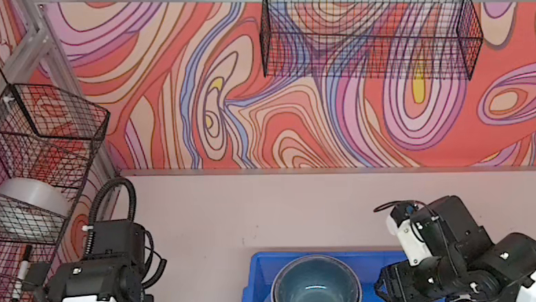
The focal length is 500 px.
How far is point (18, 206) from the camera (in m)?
0.710
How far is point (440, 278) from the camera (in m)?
0.657
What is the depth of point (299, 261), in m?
0.882
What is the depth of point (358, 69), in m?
1.097
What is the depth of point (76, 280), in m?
0.536
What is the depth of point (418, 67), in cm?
108.1
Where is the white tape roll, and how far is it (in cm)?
(18, 208), 71.0 cm
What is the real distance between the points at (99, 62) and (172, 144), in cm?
24.3
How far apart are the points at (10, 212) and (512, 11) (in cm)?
95.2
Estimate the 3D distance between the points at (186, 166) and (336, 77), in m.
0.448
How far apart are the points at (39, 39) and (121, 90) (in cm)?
18.6
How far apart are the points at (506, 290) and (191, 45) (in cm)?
80.6
